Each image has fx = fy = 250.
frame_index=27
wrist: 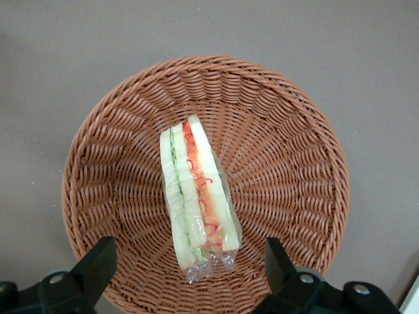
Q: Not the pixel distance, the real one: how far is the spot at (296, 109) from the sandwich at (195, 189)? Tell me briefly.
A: Looks like 13.1 cm.
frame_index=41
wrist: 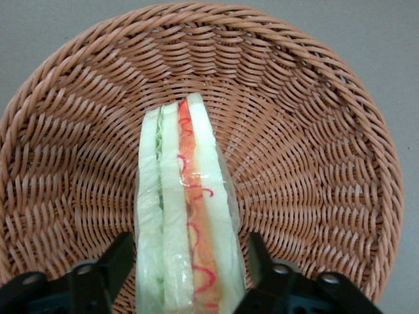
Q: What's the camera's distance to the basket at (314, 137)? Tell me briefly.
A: Around 21.4 cm.
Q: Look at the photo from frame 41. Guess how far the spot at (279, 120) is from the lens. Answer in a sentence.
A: Its depth is about 21.5 cm.
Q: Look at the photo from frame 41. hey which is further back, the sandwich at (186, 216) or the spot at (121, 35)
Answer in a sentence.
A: The spot at (121, 35) is more distant.
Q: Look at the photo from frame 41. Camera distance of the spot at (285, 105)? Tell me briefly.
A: Around 21.2 cm.
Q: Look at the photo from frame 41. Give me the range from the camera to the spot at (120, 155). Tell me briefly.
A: 21.3 cm, roughly.
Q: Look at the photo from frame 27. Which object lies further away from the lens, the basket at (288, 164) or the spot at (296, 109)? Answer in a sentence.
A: The basket at (288, 164) is further away.
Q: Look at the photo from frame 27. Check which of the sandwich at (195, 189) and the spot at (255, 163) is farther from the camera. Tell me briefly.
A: The spot at (255, 163), by depth.
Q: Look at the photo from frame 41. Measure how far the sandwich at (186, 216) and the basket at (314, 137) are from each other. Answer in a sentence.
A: It's about 14.0 cm.
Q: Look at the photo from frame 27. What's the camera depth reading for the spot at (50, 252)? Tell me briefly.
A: Roughly 31.3 cm.
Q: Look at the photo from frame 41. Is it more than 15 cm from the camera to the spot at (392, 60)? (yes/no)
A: yes
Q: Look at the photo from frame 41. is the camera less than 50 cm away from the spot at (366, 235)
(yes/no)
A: yes
